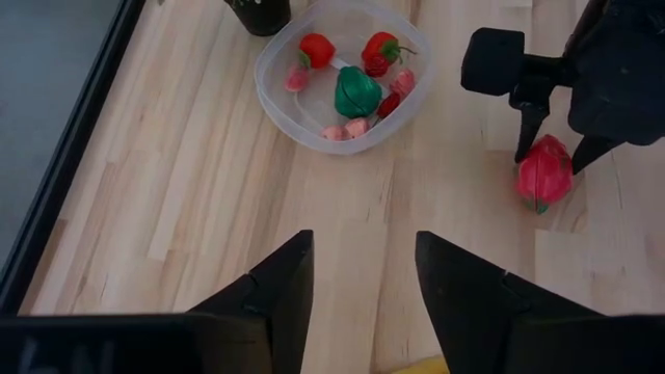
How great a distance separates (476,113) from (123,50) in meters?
0.474

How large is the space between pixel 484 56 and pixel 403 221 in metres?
0.166

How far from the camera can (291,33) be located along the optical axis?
38.0 centimetres

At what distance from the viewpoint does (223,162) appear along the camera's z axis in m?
0.390

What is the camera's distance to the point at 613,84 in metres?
0.194

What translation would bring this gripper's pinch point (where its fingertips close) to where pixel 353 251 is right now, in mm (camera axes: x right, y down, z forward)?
(9, 43, 228)

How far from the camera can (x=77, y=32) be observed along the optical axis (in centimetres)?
170.5

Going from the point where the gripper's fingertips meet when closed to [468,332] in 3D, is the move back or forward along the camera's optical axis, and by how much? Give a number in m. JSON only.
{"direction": "back", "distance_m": 0.035}

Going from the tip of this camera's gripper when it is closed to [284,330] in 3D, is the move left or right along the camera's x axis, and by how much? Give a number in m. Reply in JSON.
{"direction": "left", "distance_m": 0.020}

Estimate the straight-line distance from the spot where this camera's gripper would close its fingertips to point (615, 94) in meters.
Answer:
0.188

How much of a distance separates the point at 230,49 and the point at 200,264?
279 millimetres

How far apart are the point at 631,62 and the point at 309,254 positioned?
0.748 feet

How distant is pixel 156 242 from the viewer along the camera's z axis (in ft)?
1.213

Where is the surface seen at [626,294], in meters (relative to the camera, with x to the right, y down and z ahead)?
(0.258, 0.092, 0.294)

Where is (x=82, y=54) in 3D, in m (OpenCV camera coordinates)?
(-1.253, -0.674, 1.652)

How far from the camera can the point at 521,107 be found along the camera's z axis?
0.872 ft

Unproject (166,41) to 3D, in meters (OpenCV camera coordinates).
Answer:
(-0.233, -0.206, 0.462)

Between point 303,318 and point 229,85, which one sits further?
point 229,85

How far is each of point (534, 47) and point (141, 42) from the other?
510mm

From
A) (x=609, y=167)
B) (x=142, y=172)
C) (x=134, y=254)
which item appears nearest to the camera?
(x=609, y=167)

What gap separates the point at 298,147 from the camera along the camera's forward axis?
383 millimetres

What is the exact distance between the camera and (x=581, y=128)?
0.213 m

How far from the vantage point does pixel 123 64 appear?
1.506ft

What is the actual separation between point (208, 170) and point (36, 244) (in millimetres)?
211

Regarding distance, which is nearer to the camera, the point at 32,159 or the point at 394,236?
the point at 394,236

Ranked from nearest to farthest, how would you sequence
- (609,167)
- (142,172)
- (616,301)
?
1. (616,301)
2. (609,167)
3. (142,172)
